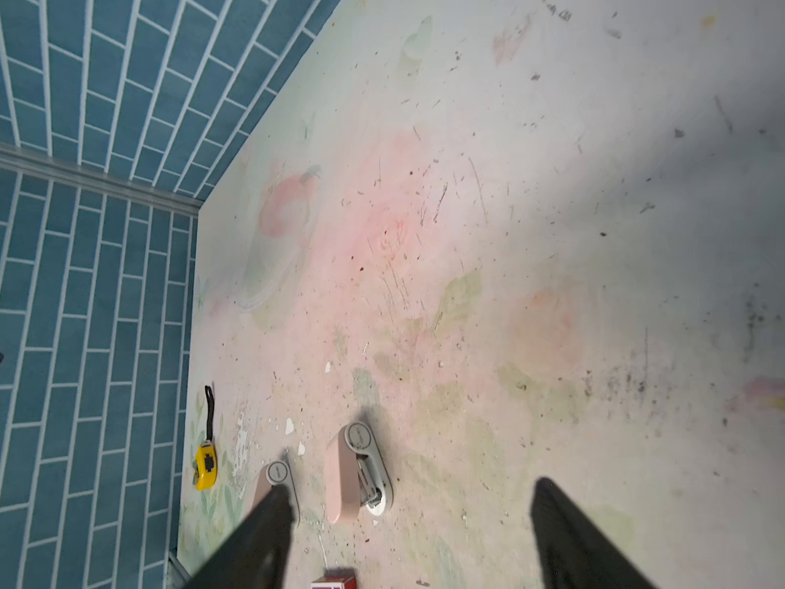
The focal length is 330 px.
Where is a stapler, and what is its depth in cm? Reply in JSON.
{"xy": [358, 485], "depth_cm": 24.4}
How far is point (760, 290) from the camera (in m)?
0.13
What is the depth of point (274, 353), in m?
0.43
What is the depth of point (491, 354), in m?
0.21
